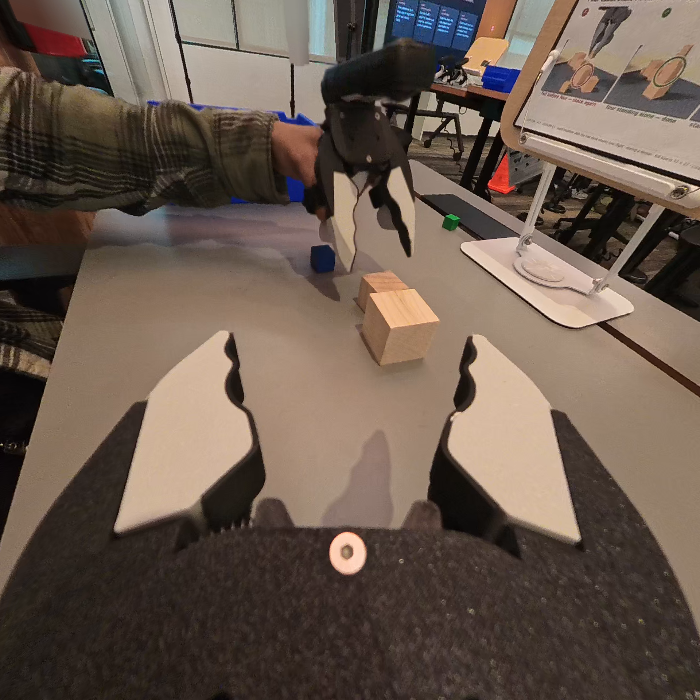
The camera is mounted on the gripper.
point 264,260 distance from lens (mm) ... 395
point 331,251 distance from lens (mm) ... 379
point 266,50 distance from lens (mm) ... 3746
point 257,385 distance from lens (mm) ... 255
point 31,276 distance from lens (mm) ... 390
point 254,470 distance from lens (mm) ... 71
